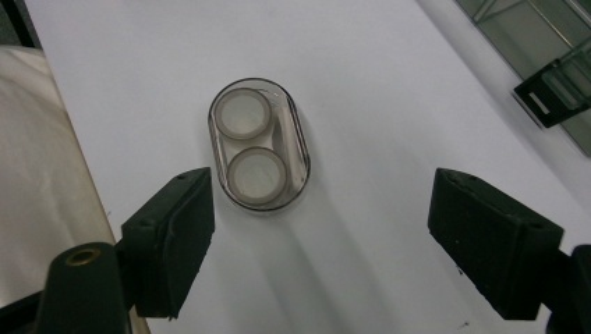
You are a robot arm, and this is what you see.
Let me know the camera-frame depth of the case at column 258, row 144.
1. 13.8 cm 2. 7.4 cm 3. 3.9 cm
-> 1
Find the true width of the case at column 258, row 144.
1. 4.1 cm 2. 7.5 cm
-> 1
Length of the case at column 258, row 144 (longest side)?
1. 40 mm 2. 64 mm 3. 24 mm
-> 2
